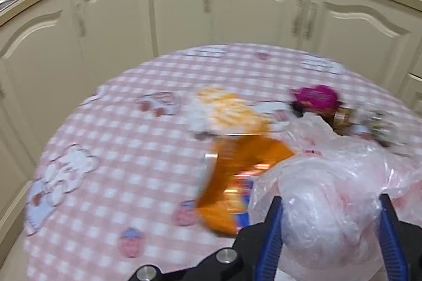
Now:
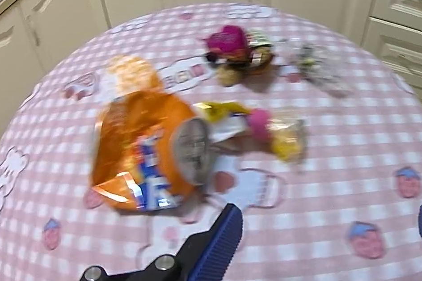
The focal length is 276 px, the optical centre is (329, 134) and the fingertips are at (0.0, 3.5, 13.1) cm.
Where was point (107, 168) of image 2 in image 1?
[211, 195]
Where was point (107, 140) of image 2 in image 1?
[215, 171]
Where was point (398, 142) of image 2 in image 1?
out of view
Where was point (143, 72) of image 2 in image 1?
[251, 115]
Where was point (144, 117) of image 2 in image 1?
[251, 156]
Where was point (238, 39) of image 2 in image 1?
[331, 100]
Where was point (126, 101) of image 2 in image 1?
[239, 139]
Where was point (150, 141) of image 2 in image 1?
[258, 178]
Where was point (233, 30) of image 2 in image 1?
[327, 91]
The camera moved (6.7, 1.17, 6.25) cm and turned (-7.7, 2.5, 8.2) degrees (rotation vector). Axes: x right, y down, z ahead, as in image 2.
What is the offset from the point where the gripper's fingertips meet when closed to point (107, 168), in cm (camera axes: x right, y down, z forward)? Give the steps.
Same point in image 1: (211, 195)
Lens distortion: too large to triangulate
Depth by eye ≈ 16.4 cm
Right of the camera ≈ -17.4 cm
Down from the camera ≈ 2.7 cm
From the fingertips = (right, down, depth) - fingertips = (-17.4, 2.7, 16.4) - (0.0, 3.5, 13.1) = (-17.4, -0.8, 3.3) cm
Between the fingers? no
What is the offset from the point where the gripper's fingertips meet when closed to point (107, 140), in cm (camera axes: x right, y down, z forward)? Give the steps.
Same point in image 1: (215, 171)
Lens distortion: too large to triangulate
Depth by eye ≈ 16.3 cm
Right of the camera ≈ -17.3 cm
Down from the camera ≈ 0.5 cm
From the fingertips = (right, down, depth) - fingertips = (-17.3, 0.5, 16.3) - (0.0, 3.5, 13.1) = (-17.3, -3.0, 3.2) cm
Between the fingers? no
